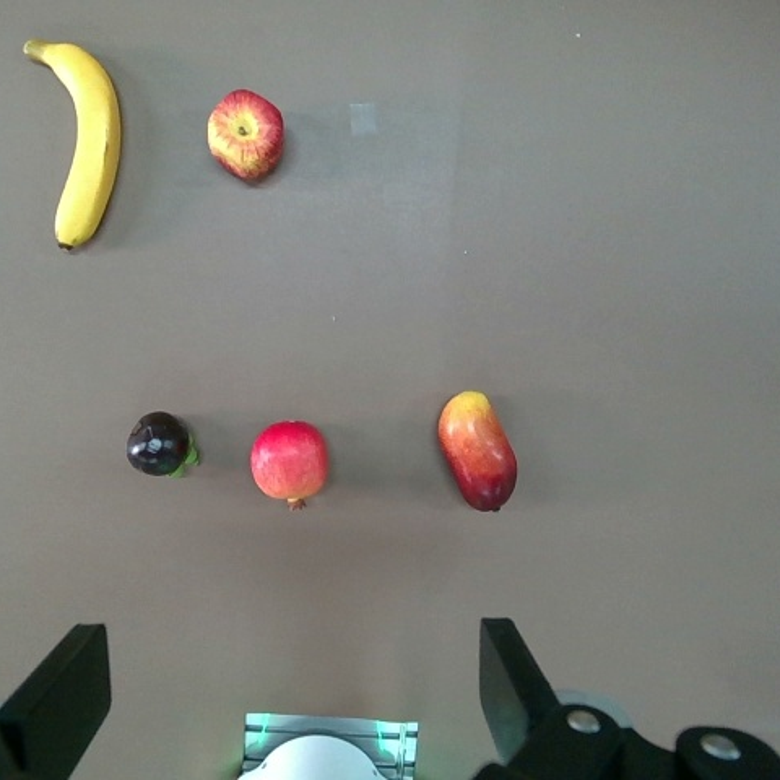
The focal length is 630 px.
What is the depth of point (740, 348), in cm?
63.3
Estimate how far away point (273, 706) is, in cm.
70.7
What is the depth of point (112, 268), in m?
0.625
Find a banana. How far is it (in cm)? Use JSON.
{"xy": [96, 155], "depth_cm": 58.0}
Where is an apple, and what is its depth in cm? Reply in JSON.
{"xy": [244, 125], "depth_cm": 54.9}
